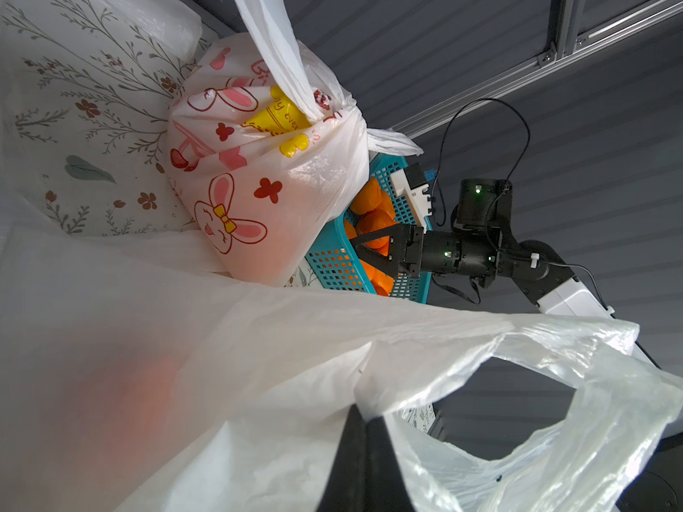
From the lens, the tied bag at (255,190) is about 276 mm away.
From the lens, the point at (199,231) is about 314 mm away.
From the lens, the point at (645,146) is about 520 mm away.
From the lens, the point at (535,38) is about 553 mm away.
